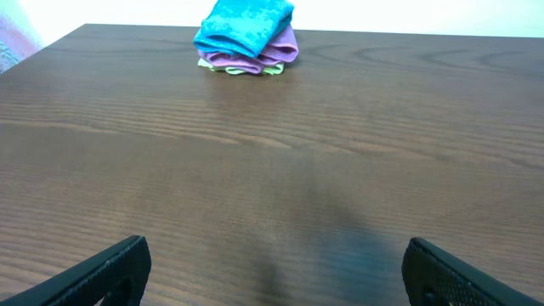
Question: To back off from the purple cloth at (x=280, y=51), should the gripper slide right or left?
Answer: Left

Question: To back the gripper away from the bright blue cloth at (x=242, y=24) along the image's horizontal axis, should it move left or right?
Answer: Right

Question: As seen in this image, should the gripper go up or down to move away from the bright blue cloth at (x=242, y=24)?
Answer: Down

